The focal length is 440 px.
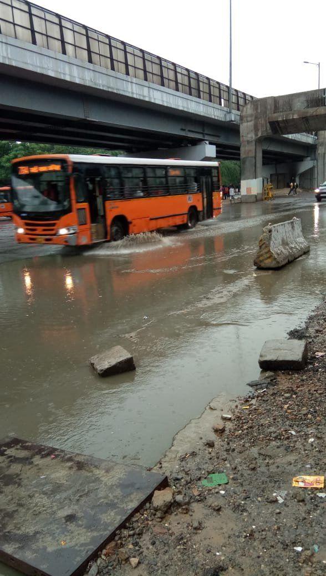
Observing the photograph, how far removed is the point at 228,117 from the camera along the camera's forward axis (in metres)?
37.8

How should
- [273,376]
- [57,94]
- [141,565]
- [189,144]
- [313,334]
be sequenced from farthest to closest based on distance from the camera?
[189,144], [57,94], [313,334], [273,376], [141,565]

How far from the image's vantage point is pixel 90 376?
4.91 m

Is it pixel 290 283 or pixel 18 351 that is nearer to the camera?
pixel 18 351

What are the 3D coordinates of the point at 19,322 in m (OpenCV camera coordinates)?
(-2.33, 0.56, 7.09)

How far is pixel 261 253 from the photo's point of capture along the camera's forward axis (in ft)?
32.8

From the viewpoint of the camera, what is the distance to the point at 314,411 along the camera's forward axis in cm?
365

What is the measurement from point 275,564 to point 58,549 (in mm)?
1131

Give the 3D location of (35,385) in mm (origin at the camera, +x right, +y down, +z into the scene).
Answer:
(-1386, 1066, 4754)

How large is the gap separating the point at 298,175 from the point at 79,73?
5654 centimetres

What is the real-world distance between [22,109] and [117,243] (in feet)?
32.1

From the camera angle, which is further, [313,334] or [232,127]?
[232,127]

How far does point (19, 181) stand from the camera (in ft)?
45.0

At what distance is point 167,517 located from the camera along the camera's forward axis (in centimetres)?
259

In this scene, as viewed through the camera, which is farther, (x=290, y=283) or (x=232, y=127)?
(x=232, y=127)

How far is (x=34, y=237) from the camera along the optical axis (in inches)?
544

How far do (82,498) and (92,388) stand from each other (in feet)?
6.37

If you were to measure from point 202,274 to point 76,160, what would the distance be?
607cm

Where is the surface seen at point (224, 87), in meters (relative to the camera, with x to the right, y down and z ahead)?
(5.42, -17.78, 38.62)

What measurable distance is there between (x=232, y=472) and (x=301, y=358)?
1.92 m

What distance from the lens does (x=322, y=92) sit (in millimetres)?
34406

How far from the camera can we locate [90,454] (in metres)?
3.43

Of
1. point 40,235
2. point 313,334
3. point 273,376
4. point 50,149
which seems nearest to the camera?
point 273,376
